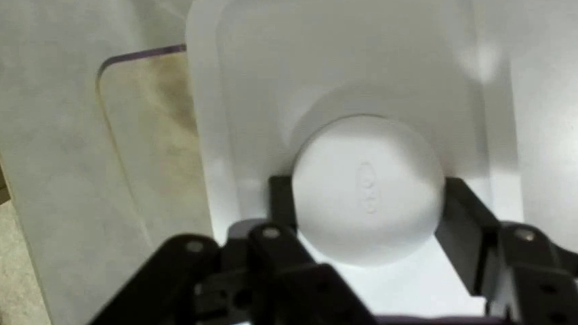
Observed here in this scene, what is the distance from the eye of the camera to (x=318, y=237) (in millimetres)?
174

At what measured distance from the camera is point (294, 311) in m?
0.09

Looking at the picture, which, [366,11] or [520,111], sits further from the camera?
[520,111]

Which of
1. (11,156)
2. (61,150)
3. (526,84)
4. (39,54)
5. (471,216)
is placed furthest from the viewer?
(11,156)

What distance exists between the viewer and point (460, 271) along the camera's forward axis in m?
0.15

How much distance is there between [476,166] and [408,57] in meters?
0.05

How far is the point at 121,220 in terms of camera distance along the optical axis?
1.882ft

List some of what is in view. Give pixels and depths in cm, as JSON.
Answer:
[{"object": "lid", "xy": [343, 48], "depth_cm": 17.1}]

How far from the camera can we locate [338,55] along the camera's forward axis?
0.17m

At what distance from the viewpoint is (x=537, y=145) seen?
0.38 meters

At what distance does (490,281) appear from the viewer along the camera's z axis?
13.3 cm

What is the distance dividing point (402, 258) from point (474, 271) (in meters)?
0.05

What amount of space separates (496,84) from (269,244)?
105 millimetres

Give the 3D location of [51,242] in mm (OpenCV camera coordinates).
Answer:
(-304, 102, 635)

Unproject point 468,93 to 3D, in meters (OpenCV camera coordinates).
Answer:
(0.062, -0.024, 0.173)

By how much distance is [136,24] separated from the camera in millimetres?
455

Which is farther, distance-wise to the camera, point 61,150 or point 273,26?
point 61,150

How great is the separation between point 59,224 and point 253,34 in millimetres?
537
